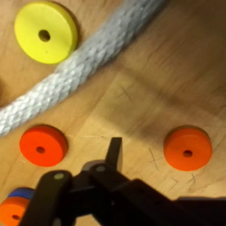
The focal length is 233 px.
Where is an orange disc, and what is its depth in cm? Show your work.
Location: (187, 148)
Edge pixels: (163, 151), (211, 145)
Size in pixels = √((211 − 163)² + (151 − 145)²) = 48 px
Actual size ≈ 3.6 cm
Distance from the camera = focal length × actual size / size in pixels = 233 × 3.6 / 48 = 17.5 cm
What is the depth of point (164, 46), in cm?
15.0
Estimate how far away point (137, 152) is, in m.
0.194
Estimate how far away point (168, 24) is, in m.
0.143
